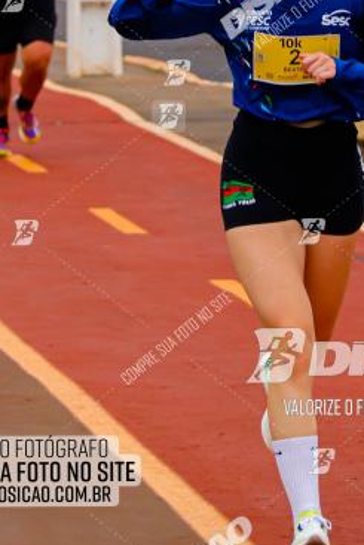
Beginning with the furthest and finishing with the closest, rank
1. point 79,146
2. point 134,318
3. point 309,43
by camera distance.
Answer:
point 79,146 > point 134,318 > point 309,43

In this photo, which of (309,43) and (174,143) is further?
(174,143)

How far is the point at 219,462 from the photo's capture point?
871 centimetres

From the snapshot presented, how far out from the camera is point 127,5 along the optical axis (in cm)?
781

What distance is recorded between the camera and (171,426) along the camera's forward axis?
9262 mm

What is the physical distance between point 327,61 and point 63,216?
23.0 feet

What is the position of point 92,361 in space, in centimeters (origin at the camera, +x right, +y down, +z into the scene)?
(-36, 36, 1040)

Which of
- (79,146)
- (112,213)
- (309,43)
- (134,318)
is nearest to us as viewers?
(309,43)

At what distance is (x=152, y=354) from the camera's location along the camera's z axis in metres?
10.6

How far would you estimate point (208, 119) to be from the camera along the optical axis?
18721 millimetres

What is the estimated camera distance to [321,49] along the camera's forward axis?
7631 mm

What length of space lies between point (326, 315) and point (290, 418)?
1.69 feet

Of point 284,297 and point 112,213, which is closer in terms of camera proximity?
point 284,297

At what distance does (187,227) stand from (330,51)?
644 centimetres

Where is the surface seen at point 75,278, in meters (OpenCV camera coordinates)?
(-0.51, 0.03, 12.39)

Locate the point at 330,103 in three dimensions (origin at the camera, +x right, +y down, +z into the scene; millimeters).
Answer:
(440, -501, 7637)

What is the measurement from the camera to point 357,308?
11705 millimetres

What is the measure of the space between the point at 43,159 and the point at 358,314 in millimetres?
5298

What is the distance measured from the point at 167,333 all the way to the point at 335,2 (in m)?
3.59

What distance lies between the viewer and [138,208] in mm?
14735

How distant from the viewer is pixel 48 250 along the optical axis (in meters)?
13.2

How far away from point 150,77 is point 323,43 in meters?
14.5
